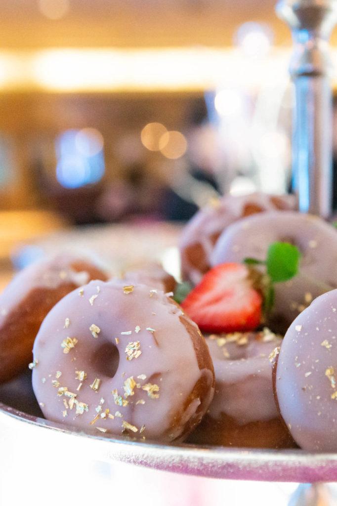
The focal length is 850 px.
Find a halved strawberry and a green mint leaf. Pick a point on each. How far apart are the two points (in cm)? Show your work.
Halved strawberry: pixel (225, 300), depth ≈ 34.4 cm
Green mint leaf: pixel (282, 261), depth ≈ 34.4 cm
Difference across the image ≈ 2.8 cm
Depth difference = 34.4 - 34.4 = 0.0 cm
Straight-line distance = √(difference across the image² + depth difference²) = √(2.8² + 0.0²) = 2.8 cm
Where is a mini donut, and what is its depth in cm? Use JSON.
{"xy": [122, 363], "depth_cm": 29.1}
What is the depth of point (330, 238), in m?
0.356
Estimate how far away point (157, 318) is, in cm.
29.2
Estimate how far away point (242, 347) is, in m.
0.325
